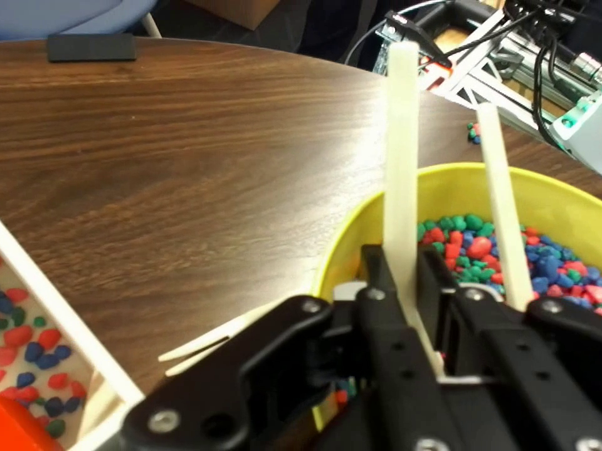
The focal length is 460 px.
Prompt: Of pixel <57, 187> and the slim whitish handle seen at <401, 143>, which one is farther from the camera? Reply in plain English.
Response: In this photo, of the slim whitish handle seen at <401, 143> and pixel <57, 187>, the more distant one is pixel <57, 187>.

